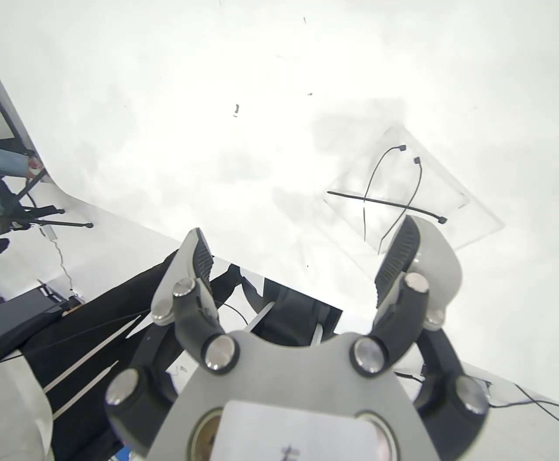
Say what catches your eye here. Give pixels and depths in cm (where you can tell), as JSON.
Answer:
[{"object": "clear square plastic sheet", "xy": [446, 187]}, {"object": "white table", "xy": [175, 108], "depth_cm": 21.9}]

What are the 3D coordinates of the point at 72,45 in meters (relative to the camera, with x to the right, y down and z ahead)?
(-0.281, -0.214, 0.240)

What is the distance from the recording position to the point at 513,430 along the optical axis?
102.7 centimetres

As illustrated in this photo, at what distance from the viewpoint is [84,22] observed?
219 millimetres

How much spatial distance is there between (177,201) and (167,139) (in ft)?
0.284

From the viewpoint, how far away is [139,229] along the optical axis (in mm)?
1695

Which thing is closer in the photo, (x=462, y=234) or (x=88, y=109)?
(x=462, y=234)

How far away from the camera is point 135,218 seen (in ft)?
1.132

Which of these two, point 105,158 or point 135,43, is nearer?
point 135,43

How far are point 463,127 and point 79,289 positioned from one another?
447.5 cm

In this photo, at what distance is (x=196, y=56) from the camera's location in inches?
7.31

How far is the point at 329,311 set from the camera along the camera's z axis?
69.3 cm

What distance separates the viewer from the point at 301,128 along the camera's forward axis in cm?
17.5

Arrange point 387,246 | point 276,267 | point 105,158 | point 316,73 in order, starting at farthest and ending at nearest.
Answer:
point 105,158 > point 276,267 > point 387,246 > point 316,73

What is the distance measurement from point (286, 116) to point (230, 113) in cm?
6.3

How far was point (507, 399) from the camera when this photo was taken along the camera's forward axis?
96.6 cm

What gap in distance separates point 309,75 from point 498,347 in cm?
30.1

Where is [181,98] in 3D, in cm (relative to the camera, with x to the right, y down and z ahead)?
(-12.4, -12.7, 21.1)
